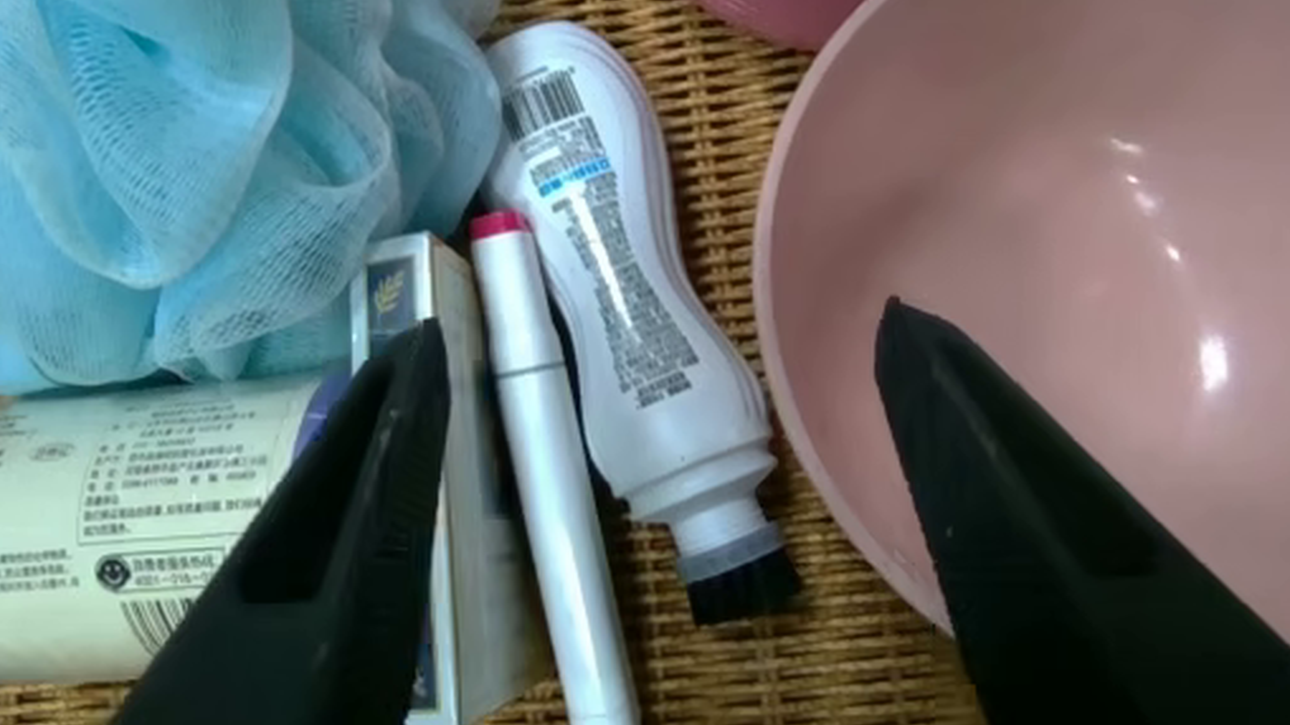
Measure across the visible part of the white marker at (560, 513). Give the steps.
Real span ≈ 1.6 cm
Edges: (524, 521), (594, 506)
Apparent span = √((594 - 524)² + (521 - 506)²) = 72 px
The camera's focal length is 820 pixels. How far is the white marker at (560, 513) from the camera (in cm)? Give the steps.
Depth = focal length × real span / apparent span = 820 × 1.6 / 72 = 18.2 cm
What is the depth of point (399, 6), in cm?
16.4
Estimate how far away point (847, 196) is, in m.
0.180
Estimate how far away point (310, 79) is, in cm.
14.5
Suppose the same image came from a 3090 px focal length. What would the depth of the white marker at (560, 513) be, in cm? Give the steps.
Depth = focal length × real span / apparent span = 3090 × 1.6 / 72 = 68.7 cm
